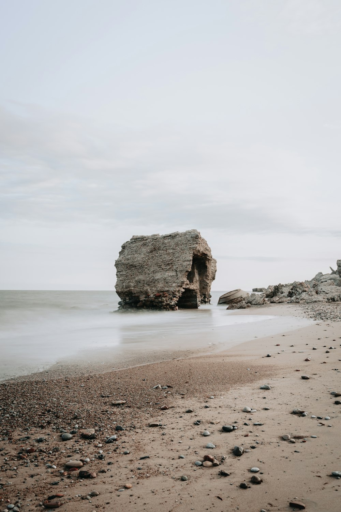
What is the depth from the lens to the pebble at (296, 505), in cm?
189.1
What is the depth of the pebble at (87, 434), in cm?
289.8
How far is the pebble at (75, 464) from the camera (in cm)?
244.5
